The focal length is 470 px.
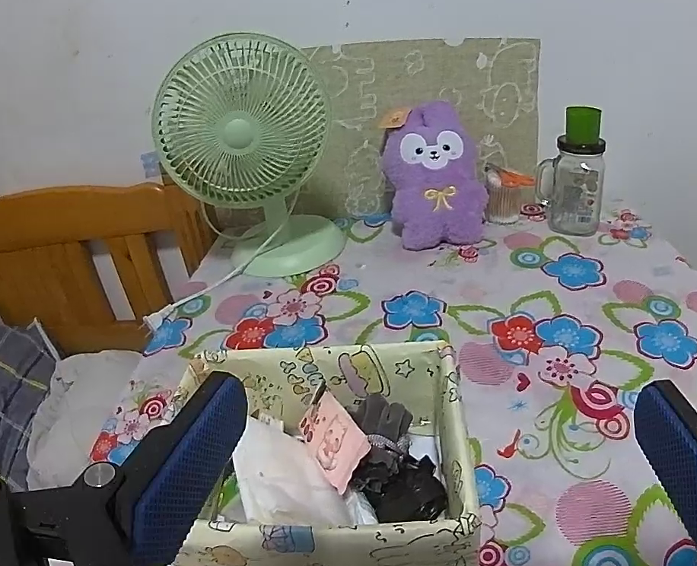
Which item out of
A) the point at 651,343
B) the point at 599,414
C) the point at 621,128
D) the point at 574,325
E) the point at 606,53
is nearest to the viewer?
the point at 599,414

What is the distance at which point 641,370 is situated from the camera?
385mm

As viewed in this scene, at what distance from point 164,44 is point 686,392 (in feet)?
2.801

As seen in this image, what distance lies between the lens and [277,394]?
0.358 metres

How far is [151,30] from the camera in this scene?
645 mm

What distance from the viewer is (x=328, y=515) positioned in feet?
0.818

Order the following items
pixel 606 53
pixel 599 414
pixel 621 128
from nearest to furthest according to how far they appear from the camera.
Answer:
pixel 599 414 < pixel 606 53 < pixel 621 128

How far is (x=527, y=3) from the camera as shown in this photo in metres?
0.592

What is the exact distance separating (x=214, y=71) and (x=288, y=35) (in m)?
0.232

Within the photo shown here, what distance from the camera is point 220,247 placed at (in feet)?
2.472

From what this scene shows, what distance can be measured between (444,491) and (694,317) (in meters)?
0.374

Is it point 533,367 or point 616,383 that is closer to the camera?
point 616,383

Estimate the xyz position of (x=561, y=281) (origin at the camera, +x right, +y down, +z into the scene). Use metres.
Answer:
(0.263, 0.002, 0.538)

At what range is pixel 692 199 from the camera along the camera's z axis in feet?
2.391

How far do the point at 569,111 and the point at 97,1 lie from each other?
2.613 feet

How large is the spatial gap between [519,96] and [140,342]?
0.869 m

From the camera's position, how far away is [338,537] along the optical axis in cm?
21.0

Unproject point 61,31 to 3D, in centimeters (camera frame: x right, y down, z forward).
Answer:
(-54.8, -42.4, 64.1)

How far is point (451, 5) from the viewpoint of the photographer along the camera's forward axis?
60.8 cm

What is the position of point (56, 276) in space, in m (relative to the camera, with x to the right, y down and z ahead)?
(-0.628, 0.001, 0.858)

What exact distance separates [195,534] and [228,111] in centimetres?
42.8

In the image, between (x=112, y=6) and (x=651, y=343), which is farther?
(x=112, y=6)
